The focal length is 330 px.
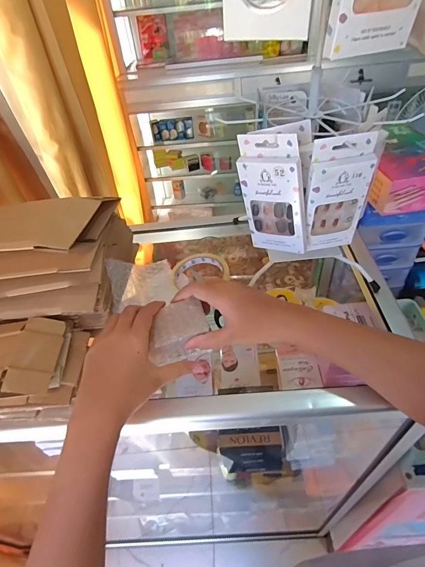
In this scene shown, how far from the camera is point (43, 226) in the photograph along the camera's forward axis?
0.484 metres

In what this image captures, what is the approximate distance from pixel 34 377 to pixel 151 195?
189.6 centimetres

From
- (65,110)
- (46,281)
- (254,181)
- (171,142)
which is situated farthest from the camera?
(171,142)

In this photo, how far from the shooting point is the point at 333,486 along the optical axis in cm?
64.2

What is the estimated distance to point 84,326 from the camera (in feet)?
1.509

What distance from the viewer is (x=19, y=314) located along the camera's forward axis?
1.406 feet

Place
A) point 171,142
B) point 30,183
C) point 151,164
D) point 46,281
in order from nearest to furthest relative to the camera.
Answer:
1. point 46,281
2. point 30,183
3. point 171,142
4. point 151,164

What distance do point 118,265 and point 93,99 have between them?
1092mm

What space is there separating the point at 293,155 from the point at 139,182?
1.538 meters

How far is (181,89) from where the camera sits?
1625 millimetres

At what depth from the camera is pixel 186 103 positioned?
1.676m

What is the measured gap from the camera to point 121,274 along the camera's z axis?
0.500m

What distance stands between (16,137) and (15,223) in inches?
17.63

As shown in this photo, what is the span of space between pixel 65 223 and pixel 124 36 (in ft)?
5.606

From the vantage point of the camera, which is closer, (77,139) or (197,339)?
(197,339)

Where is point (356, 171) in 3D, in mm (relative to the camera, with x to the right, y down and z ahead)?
(153, -119, 352)

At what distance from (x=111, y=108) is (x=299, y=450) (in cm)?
144.7

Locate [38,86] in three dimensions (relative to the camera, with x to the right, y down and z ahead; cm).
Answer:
(-49.9, -56.5, 95.0)

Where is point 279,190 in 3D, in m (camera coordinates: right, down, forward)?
(0.072, -0.101, 0.358)

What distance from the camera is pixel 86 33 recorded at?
3.898ft

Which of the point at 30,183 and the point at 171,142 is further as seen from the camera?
the point at 171,142

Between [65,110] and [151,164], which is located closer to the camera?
[65,110]

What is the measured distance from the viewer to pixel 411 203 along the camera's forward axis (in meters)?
0.551
